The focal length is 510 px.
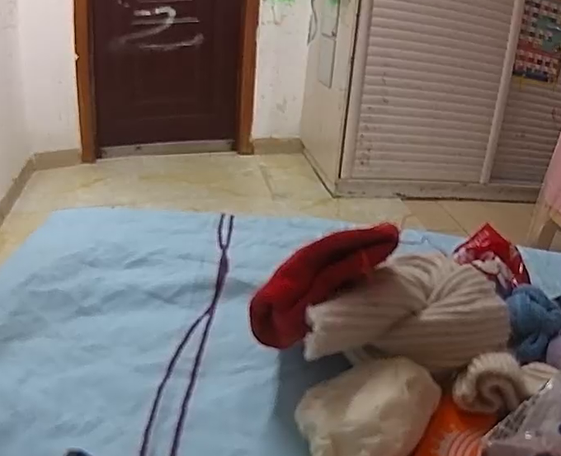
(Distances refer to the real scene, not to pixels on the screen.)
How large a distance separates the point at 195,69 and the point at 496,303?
2.53m

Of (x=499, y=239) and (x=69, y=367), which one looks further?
(x=499, y=239)

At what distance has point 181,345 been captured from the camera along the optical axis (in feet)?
0.79

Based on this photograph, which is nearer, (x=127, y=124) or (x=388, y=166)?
(x=388, y=166)

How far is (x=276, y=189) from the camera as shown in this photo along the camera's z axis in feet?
7.67

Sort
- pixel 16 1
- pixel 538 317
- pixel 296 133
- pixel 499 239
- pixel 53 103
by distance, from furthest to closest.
pixel 296 133 → pixel 53 103 → pixel 16 1 → pixel 499 239 → pixel 538 317

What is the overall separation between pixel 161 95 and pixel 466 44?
1.50 metres

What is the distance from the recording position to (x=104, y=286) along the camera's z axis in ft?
0.91

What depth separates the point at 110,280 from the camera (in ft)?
0.92

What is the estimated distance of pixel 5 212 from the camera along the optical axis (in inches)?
79.13

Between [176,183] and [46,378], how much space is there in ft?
7.14

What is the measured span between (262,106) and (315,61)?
0.41m

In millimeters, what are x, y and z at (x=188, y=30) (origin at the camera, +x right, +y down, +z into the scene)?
(-464, -1010, 2415)

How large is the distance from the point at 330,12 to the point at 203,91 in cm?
79.2

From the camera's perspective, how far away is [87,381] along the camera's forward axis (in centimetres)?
21.3

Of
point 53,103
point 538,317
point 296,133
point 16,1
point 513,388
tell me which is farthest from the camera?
point 296,133

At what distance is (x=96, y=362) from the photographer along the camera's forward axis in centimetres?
22.5

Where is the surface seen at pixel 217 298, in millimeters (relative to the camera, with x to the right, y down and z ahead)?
(-35, 38, 277)

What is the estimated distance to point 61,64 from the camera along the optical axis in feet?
7.60

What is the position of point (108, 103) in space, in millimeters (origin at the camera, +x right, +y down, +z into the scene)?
(-886, -671, 2494)

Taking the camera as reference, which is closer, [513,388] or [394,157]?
[513,388]

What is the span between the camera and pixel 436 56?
204.6cm

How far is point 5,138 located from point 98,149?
589 millimetres
